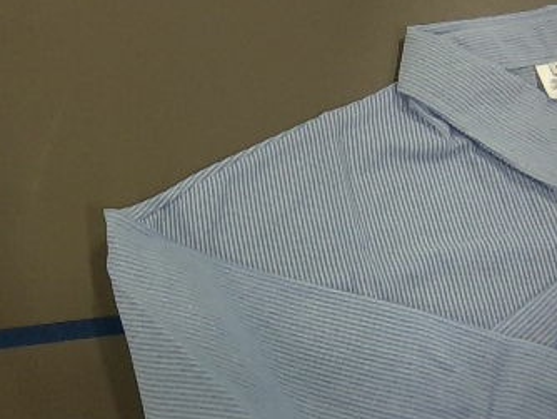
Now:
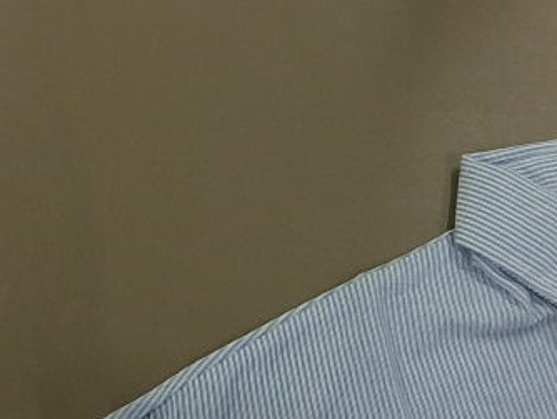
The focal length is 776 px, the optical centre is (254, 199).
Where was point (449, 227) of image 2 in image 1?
[394, 80]
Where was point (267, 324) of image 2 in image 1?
[253, 146]
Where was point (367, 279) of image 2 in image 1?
[329, 115]
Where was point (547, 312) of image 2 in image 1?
[462, 142]
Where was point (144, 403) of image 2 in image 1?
[162, 197]
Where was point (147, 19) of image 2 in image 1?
out of view
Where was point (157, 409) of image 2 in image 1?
[172, 202]
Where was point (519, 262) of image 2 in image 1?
[444, 106]
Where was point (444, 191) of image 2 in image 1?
[392, 54]
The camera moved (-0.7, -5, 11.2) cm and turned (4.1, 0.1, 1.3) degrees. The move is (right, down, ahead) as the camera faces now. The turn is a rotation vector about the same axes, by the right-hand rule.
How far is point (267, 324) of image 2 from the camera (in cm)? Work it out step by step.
In image 1: (253, 146)
Lens distortion: small
With the camera's turn undone = (253, 146) rotated by (-4.1, -0.1, -1.3) degrees = (251, 202)
Shift in y = 202 − 324 = -122 px
Pixels from centre = 202 − 199 = 3 px
Depth = (focal length × move down − pixels from centre × move ahead) ÷ shift = (776 × (-5) − 3 × 11.2) ÷ (-122) = (-3880 − 33.6) ÷ (-122) = -3913.6 ÷ (-122) = 32.1 cm
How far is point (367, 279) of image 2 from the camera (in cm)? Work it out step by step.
In image 1: (329, 115)
Lens distortion: small
With the camera's turn undone = (329, 115) rotated by (-4.1, -0.1, -1.3) degrees = (326, 169)
Shift in y = 169 − 279 = -110 px
Pixels from centre = 169 − 199 = -30 px
Depth = (focal length × move down − pixels from centre × move ahead) ÷ shift = (776 × (-5) − (-30) × 11.2) ÷ (-110) = (-3880 − (-336)) ÷ (-110) = -3544 ÷ (-110) = 32.2 cm
